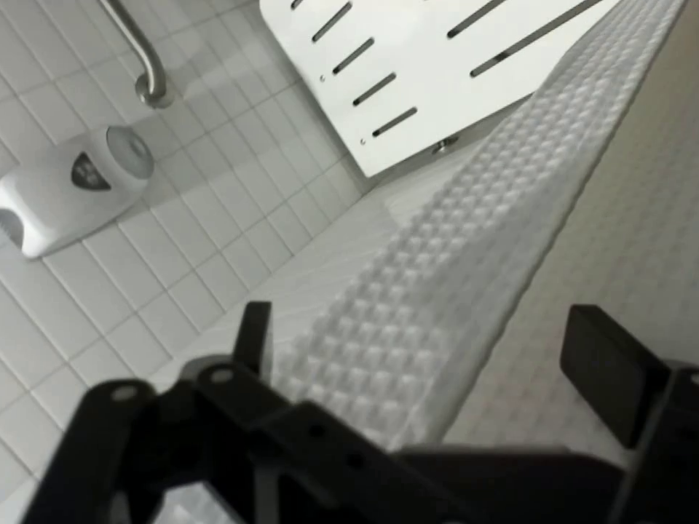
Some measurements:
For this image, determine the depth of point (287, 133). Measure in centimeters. 132 centimeters
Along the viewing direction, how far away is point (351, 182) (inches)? 56 inches
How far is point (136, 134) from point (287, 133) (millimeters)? 382 millimeters
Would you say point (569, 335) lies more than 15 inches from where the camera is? no
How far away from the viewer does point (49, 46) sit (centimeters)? 100 centimeters
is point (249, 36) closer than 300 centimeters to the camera yes
